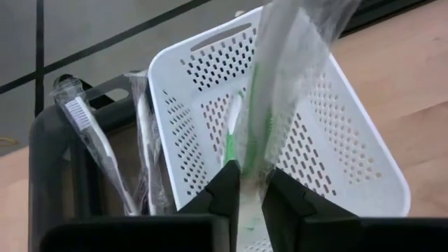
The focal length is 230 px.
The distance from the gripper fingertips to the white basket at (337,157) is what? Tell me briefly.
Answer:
Approximately 144 mm.
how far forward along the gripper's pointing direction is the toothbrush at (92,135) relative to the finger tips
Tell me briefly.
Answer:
About 101 mm along the axis.
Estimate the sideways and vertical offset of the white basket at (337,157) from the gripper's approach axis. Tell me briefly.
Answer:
It's 96 mm to the right and 45 mm down.
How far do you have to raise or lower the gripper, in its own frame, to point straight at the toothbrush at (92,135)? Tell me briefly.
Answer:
It's 24 mm down.
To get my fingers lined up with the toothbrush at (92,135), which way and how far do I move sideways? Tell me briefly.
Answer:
Best guess: 137 mm to the left.
